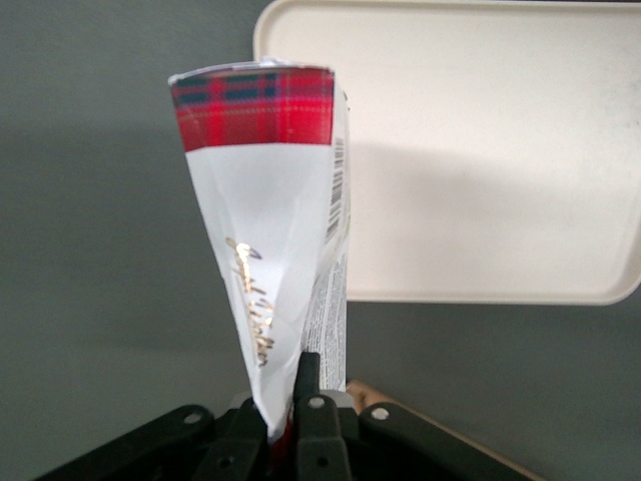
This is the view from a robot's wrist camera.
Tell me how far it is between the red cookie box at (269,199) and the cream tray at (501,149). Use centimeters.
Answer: approx. 32 centimeters
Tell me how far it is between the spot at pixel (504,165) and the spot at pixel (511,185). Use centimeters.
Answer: approx. 2 centimeters
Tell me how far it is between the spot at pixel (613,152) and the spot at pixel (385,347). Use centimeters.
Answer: approx. 29 centimeters
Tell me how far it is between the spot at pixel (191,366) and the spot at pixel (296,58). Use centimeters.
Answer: approx. 34 centimeters
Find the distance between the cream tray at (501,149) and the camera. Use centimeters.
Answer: approx. 35 centimeters
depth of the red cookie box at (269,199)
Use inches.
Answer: approx. 4 inches
